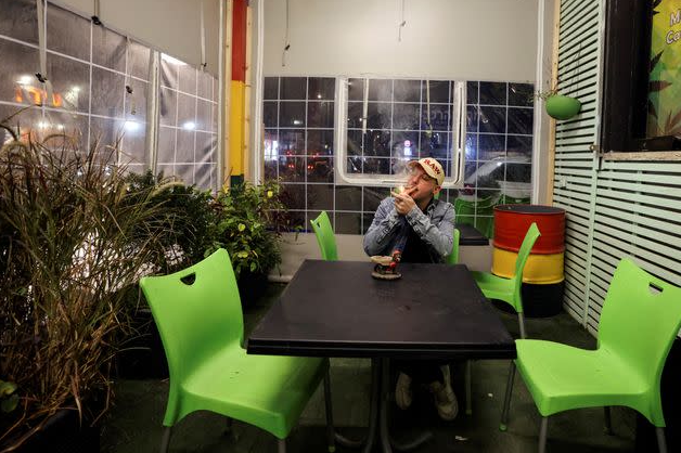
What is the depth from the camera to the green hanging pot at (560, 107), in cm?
361.3
